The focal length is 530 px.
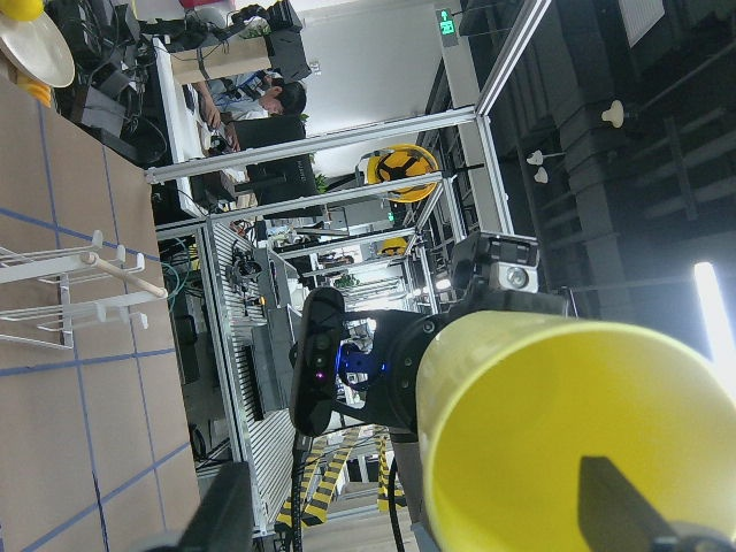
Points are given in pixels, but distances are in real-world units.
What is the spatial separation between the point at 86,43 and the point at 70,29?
0.042 metres

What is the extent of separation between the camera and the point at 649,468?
0.169 metres

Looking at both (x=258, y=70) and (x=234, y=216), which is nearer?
(x=234, y=216)

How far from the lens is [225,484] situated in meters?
0.131

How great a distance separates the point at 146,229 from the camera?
1.357 metres

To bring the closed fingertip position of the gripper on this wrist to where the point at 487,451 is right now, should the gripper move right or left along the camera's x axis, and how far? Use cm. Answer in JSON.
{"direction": "right", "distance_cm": 3.1}

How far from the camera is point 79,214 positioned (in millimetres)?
1031

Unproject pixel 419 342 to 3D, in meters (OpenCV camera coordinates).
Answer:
(0.027, 0.036, 0.304)

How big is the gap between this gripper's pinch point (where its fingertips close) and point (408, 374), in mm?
143

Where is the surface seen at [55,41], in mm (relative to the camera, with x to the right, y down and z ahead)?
(-644, -482, 1083)

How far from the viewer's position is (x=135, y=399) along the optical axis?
3.658 ft

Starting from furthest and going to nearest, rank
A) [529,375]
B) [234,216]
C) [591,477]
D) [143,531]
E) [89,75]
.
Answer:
[234,216]
[89,75]
[143,531]
[529,375]
[591,477]

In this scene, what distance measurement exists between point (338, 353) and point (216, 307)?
172.9cm

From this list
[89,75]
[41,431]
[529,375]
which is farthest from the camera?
[89,75]

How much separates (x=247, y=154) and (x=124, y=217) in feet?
1.172

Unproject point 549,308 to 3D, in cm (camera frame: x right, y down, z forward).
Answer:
(7.4, 1.3, 22.2)

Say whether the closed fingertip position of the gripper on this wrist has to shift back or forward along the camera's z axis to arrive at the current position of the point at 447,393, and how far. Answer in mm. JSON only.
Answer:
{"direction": "back", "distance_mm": 27}

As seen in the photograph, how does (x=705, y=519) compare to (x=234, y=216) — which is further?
(x=234, y=216)

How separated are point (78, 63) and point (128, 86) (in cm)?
14.4

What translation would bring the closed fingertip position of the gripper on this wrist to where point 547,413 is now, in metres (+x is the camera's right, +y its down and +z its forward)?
(0.054, -0.006, 0.041)

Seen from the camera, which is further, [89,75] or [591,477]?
[89,75]

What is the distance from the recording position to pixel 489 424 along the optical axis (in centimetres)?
20.6

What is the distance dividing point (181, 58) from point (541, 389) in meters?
2.337

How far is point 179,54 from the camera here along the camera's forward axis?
216.9 cm

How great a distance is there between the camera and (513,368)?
19.8 cm

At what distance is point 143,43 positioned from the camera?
4.544 feet

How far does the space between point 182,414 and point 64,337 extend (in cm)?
52.4
